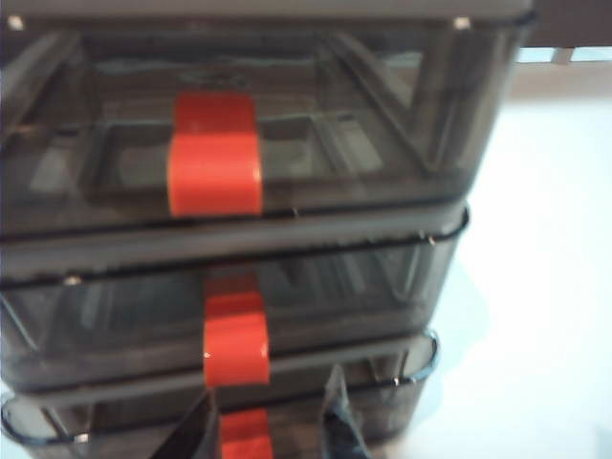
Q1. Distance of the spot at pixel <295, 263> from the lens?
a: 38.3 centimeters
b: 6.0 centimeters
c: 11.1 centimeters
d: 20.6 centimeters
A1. c

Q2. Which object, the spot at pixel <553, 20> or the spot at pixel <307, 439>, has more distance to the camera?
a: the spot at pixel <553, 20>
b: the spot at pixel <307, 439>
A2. a

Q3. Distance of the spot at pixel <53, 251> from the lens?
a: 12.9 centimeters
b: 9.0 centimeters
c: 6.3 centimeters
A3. b

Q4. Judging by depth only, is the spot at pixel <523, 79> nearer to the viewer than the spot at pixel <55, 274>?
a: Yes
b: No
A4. b

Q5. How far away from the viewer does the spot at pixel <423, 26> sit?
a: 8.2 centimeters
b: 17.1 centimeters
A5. a

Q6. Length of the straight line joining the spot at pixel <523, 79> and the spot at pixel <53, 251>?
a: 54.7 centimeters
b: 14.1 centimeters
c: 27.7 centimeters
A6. a

